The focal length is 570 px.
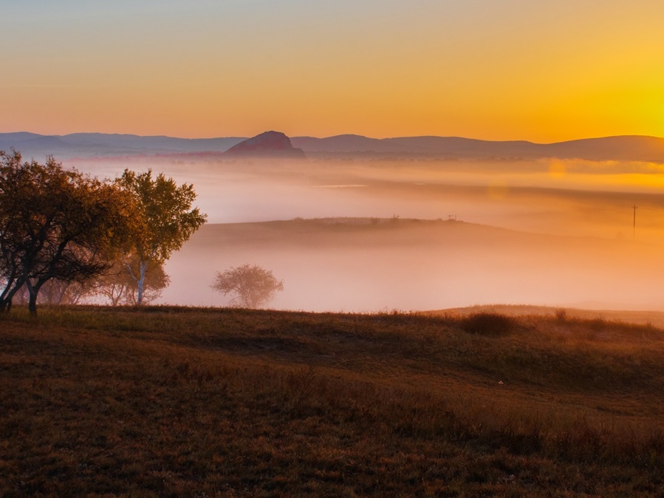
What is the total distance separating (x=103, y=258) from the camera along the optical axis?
34149 millimetres

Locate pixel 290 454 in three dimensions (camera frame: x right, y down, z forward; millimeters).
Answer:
(-910, 4542, 12490)

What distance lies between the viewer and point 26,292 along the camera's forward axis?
74.4m

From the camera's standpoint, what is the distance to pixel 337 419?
50.2 feet

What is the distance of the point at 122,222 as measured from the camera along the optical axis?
3181cm

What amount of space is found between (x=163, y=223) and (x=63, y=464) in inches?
1700

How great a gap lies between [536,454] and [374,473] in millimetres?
4305

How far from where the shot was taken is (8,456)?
11883 millimetres

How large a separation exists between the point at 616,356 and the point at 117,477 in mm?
26541

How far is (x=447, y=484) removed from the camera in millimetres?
11261

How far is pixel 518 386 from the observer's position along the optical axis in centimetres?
2554

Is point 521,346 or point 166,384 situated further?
point 521,346

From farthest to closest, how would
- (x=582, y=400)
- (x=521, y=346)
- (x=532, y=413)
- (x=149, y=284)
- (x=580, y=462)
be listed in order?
1. (x=149, y=284)
2. (x=521, y=346)
3. (x=582, y=400)
4. (x=532, y=413)
5. (x=580, y=462)

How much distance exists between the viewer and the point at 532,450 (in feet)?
44.7

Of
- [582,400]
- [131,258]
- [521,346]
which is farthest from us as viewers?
[131,258]

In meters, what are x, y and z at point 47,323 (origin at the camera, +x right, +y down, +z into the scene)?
(-14.41, 3.81, 28.89)

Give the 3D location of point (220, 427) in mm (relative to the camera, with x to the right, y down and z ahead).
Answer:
(-2807, 4499, 14293)

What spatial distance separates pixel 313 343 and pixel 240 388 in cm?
1169

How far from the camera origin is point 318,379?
65.2ft

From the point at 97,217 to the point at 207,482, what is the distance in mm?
23344

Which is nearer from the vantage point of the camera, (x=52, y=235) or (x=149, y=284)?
(x=52, y=235)

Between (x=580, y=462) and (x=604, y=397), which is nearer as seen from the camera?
(x=580, y=462)

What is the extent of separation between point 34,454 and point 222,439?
3949 mm
